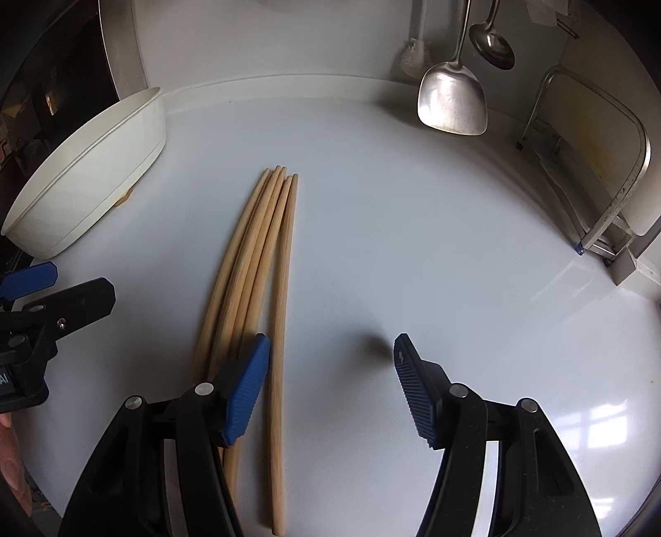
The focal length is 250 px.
Tell me how far into the scene the point at [334, 222] sits, measured from the camera.
A. 0.170 meters
B. 0.086 meters
C. 0.043 meters
D. 0.022 meters
A.

How far is the point at [255, 78] from where the picture was taken?
A. 0.588 meters
B. 0.287 meters
C. 0.068 meters
D. 0.140 meters
B.

What's the range from the camera to the point at [242, 115]?
A. 0.278 meters
B. 0.141 meters
A.

Tell me how far into the scene the point at [492, 160] sits, measured from the camera.
A. 0.848 meters
B. 0.448 meters
C. 0.125 meters
D. 0.237 meters
D.

What's the range from the camera to the point at [253, 165]?
A. 0.044 meters
B. 0.207 meters
C. 0.095 meters
D. 0.448 meters
B.

the depth at the point at [329, 152]?
A. 0.150 meters
B. 0.103 meters
C. 0.218 meters
D. 0.319 meters
C.

At what distance from the camera does the point at [184, 247] appear?
A. 0.157 meters
B. 0.097 meters
C. 0.255 meters
A.

